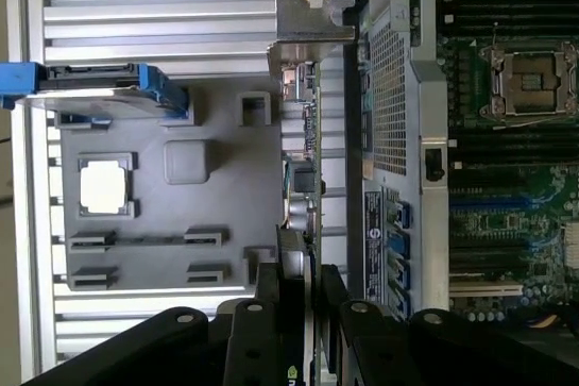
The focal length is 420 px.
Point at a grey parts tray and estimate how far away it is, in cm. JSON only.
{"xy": [193, 178], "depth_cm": 27.8}
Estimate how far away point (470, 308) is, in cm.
40.1
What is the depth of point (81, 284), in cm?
39.3
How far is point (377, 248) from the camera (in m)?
0.41
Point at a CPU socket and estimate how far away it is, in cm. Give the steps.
Location: (533, 90)
Opposite edges: (491, 83), (576, 83)
Span in pixels = 576 - 491 = 85 px
Real span ≈ 8.4 cm
Distance from the camera = focal length · real span / span in pixels = 420 · 8.4 / 85 = 41.5 cm
